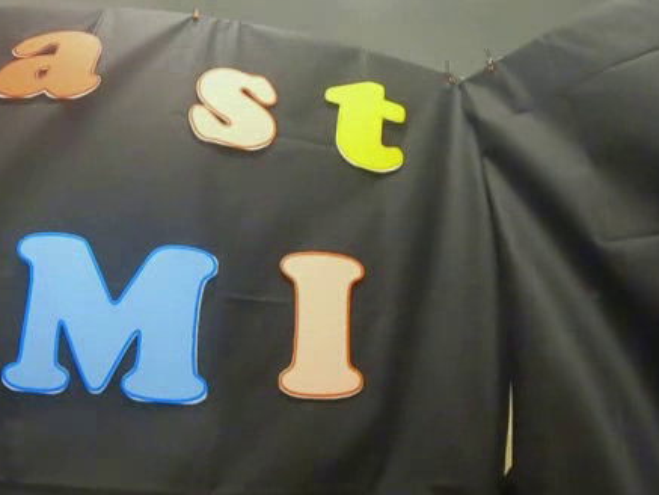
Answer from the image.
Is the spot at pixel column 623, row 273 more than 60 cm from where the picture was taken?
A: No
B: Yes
B
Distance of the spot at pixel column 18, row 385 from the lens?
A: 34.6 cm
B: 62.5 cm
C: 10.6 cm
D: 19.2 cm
B
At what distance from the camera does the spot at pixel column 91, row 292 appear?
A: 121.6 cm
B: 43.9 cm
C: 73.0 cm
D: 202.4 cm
C
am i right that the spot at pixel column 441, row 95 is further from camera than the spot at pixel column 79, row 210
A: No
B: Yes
B
